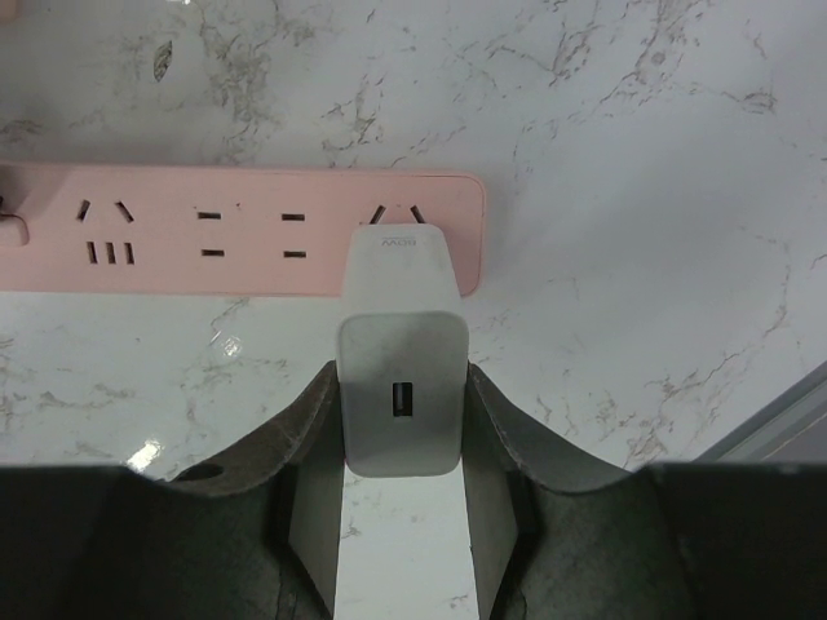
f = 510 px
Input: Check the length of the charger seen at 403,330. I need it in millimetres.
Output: 77 millimetres
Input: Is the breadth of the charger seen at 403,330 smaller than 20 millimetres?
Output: No
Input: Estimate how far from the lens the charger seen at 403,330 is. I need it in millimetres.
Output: 122 millimetres
